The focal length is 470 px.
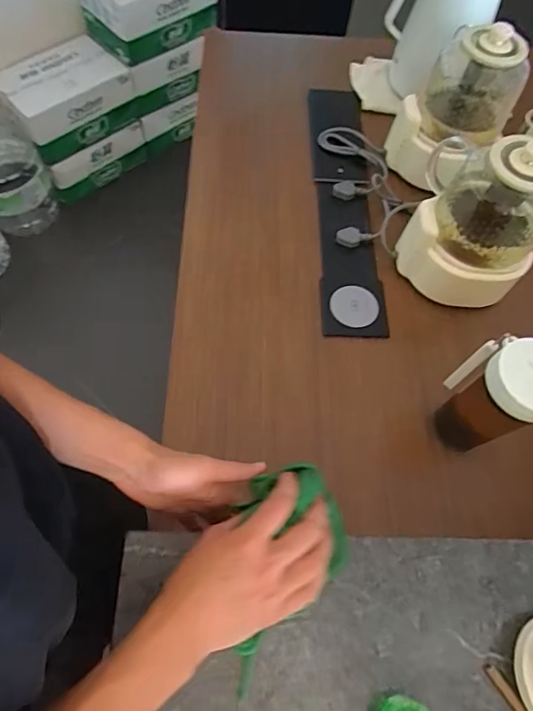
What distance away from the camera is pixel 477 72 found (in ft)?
2.216

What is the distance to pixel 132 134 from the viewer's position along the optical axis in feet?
5.144

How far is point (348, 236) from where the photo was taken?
76.3cm

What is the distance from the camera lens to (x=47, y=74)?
4.487ft

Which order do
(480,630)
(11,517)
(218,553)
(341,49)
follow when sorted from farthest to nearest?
(341,49) > (480,630) > (218,553) > (11,517)

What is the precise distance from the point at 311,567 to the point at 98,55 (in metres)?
1.567

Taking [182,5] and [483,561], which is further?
[182,5]

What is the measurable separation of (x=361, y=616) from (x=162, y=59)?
1.599 meters

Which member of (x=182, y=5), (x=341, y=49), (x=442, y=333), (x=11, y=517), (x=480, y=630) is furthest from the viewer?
(x=182, y=5)

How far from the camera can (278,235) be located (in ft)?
2.485

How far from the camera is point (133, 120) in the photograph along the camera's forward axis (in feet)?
5.034

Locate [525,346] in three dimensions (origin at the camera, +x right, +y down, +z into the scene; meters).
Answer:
(0.266, -0.011, 0.496)

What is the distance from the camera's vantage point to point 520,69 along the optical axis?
2.188ft

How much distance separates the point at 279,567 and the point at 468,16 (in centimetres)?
88.2

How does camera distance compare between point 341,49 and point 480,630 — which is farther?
point 341,49

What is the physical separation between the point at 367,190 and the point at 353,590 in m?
0.627

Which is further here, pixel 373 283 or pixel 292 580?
pixel 373 283

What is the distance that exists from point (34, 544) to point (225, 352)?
520 mm

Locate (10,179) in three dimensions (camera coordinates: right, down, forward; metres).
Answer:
(-0.777, -0.533, 1.381)

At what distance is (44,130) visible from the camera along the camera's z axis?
4.546 ft

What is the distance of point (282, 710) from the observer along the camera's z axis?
0.380 metres

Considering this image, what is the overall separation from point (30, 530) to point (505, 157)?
618 mm

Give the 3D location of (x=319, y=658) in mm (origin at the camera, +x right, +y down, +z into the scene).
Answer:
(42, 245, 396)
